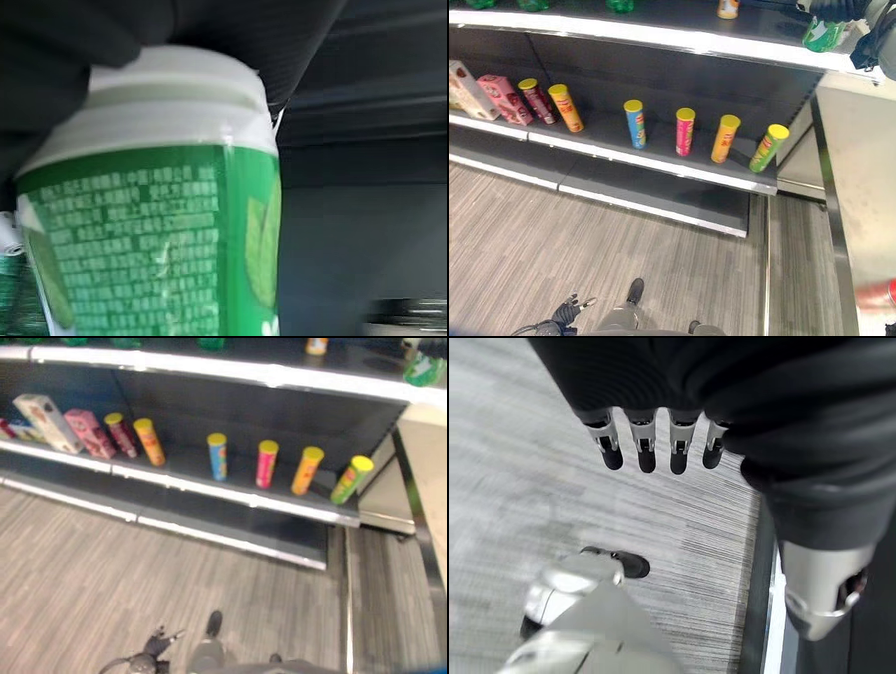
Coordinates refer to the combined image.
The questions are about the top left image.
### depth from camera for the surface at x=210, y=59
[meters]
0.064 m

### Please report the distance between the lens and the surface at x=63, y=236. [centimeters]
5.9 cm

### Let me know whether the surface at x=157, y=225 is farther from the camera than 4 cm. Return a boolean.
true

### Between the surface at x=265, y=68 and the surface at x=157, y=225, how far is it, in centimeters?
4.3 cm

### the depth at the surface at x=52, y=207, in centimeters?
5.9 cm

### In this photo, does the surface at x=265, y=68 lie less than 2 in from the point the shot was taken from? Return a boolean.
false

